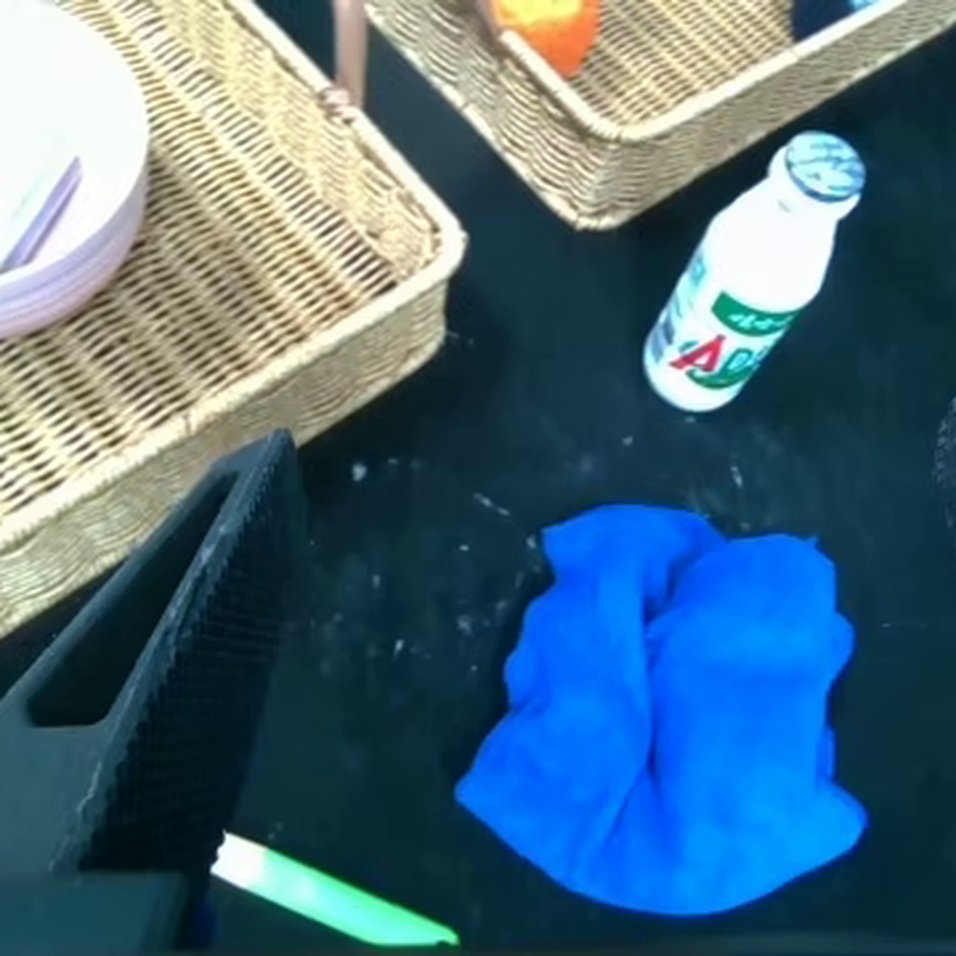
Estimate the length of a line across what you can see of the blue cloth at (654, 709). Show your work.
Actual size ~ 12.6 cm
Opposite edges: (506, 675), (832, 751)
Size in pixels = sqrt((832 - 506)**2 + (751 - 675)**2) = 335 px
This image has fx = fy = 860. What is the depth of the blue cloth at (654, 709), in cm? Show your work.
Distance = focal length * actual size / size in pixels = 860 * 12.6 / 335 = 32.3 cm
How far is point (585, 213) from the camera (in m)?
0.446
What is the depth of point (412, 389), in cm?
39.8
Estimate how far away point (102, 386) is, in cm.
36.0
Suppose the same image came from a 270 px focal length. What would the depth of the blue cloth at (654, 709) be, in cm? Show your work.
Distance = focal length * actual size / size in pixels = 270 * 12.6 / 335 = 10.2 cm
